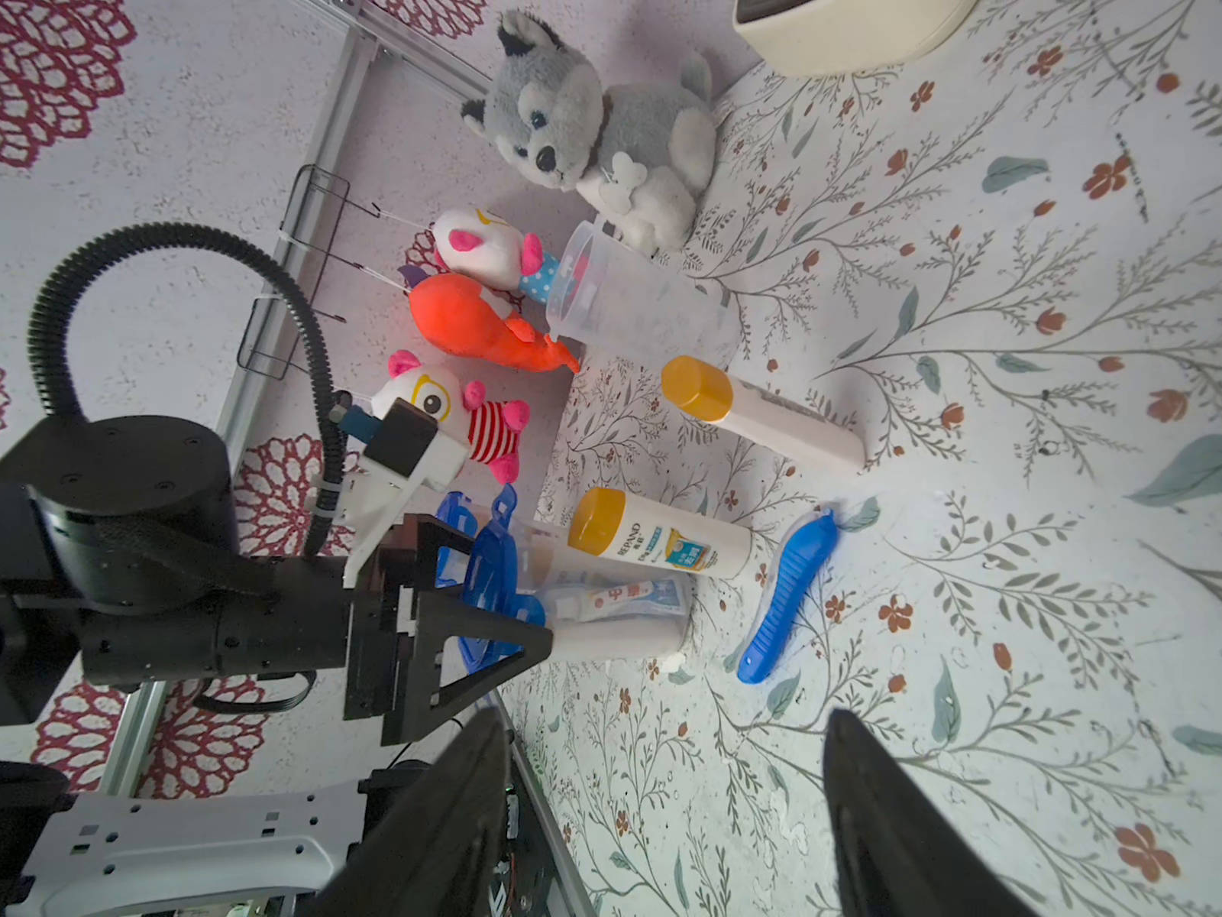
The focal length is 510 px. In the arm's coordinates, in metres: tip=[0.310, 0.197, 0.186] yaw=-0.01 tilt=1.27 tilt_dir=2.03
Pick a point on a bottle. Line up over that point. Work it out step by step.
Bottle: pixel (719, 399)
Where the gripper would land: (1080, 767)
Gap right in the picture ≈ -0.052 m
Gap up in the picture ≈ 0.133 m
Picture right, in the arm's axes = (cos(yaw), sin(yaw)) = (cos(-0.01), sin(-0.01)) = (1.000, -0.010)
Picture up, in the arm's axes = (-sin(yaw), cos(yaw)) = (0.010, 1.000)
Move = gap right · picture right + gap up · picture up = -0.052 · (1.000, -0.010) + 0.133 · (0.010, 1.000) = (-0.051, 0.134) m
Target = tip + move = (0.310, 0.197) + (-0.051, 0.134) = (0.259, 0.331) m
Distance to move = √((-0.051)² + 0.134²) = 0.143 m
Lined up already (within 0.02 m)? 0.143 ≥ 0.02, so no
